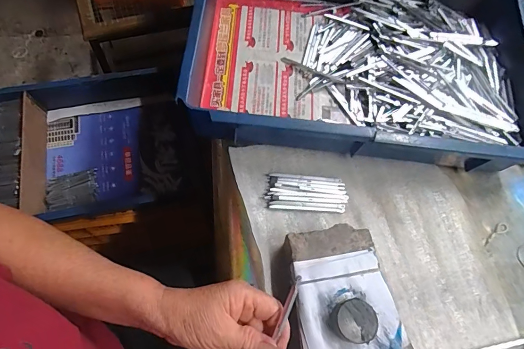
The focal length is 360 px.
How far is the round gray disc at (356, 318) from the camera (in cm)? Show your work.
Edges: (328, 320), (378, 320)
Physical size ≈ 4.7 cm
Apparent size = 378 − 328 = 50 px
Distance = focal length × physical size ÷ apparent size = 360 × 4.7 ÷ 50 = 33.8 cm
